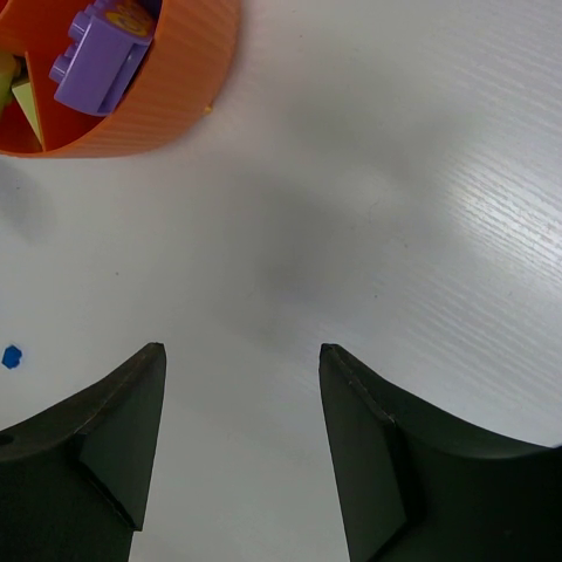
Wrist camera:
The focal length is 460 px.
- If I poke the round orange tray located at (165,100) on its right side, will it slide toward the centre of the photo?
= no
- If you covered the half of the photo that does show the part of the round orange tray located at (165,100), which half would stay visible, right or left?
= right
